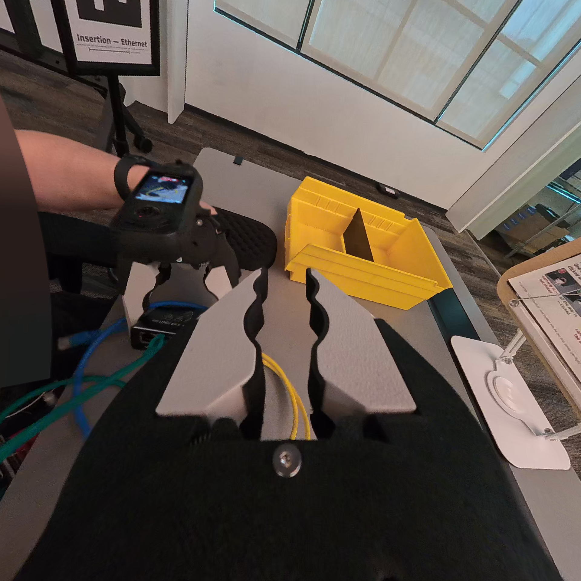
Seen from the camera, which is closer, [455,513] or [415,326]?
[455,513]

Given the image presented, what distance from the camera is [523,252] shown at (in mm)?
2963

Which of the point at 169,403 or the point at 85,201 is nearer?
the point at 169,403

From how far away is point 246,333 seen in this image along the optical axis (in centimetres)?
9.0

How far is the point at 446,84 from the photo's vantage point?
7.645 feet

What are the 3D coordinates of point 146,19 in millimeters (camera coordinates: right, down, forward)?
(-349, -658, 592)

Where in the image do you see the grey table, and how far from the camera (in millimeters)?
[245, 185], 586 millimeters

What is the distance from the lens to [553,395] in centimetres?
171.1

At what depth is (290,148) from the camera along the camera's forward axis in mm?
2711

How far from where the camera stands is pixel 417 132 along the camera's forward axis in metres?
2.593

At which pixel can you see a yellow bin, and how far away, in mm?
(361, 245), 490 mm

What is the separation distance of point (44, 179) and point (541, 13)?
3604mm

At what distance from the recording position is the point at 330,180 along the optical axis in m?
2.612

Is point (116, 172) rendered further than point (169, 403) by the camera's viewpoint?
Yes

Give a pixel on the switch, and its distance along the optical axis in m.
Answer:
(160,327), 0.252 m

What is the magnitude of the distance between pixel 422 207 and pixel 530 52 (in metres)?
1.503

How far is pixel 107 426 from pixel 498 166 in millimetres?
3884

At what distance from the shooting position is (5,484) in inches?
10.70

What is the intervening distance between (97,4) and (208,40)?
2.146 m

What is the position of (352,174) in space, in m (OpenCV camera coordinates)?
(0.736, -1.387, 2.914)
